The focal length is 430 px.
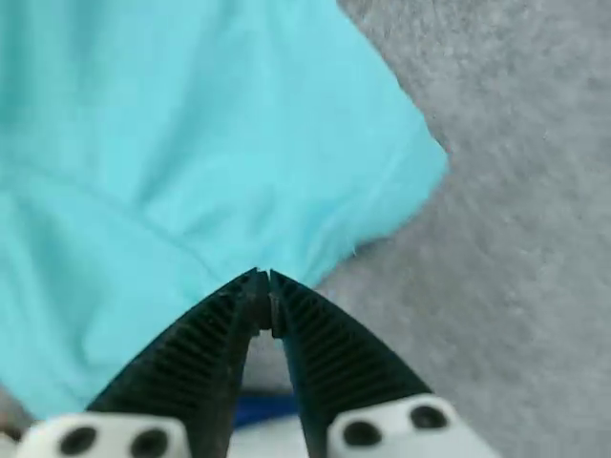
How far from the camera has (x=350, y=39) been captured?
199mm

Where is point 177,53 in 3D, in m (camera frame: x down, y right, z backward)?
(-0.071, -0.052, -0.184)

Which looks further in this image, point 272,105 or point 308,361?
point 272,105

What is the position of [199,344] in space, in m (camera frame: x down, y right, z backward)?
(0.027, -0.023, -0.097)

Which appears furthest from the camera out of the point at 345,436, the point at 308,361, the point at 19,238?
the point at 19,238

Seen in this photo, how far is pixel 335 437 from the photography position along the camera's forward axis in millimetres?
73

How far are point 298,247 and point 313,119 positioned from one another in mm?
63

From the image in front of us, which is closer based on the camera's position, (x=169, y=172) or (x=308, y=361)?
(x=308, y=361)

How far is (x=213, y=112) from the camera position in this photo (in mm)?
193

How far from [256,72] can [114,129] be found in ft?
0.217

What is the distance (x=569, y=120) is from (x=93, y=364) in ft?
0.914

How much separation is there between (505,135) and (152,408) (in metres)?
0.218

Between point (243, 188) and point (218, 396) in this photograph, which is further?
point (243, 188)

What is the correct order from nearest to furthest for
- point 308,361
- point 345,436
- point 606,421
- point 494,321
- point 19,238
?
point 345,436 < point 308,361 < point 19,238 < point 494,321 < point 606,421

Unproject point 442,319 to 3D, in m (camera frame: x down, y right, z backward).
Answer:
(0.056, 0.082, -0.253)

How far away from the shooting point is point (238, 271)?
8.45 inches

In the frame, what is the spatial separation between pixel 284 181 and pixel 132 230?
2.89 inches

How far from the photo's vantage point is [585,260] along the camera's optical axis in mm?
269

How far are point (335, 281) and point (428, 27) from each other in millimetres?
133

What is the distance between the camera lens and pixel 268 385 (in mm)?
237

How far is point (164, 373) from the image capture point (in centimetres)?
8.9

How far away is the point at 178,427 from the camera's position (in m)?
0.073

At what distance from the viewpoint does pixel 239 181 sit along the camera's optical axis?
204 millimetres
